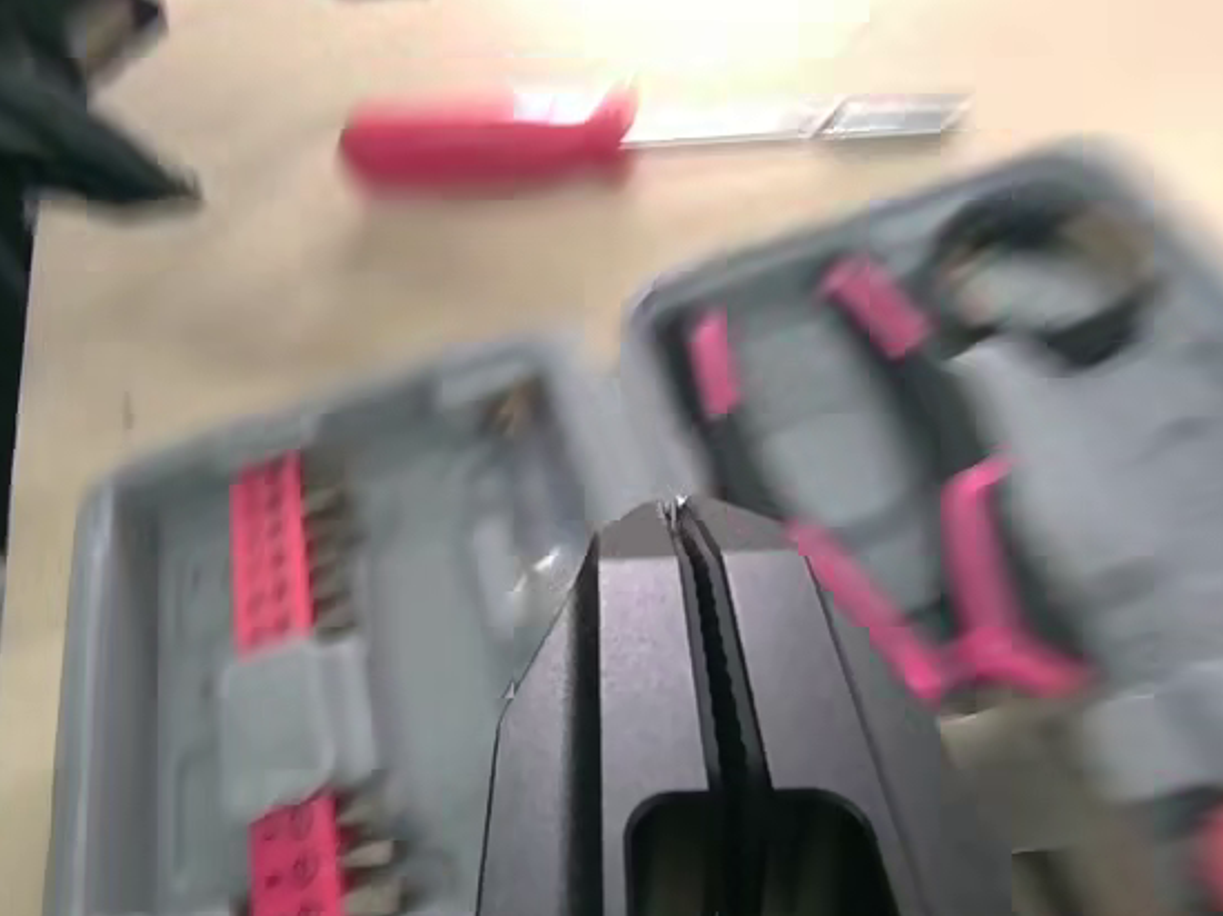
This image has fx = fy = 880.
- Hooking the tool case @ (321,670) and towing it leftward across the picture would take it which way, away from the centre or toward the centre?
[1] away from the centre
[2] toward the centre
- 1
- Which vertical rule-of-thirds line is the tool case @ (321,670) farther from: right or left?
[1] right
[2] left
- 1
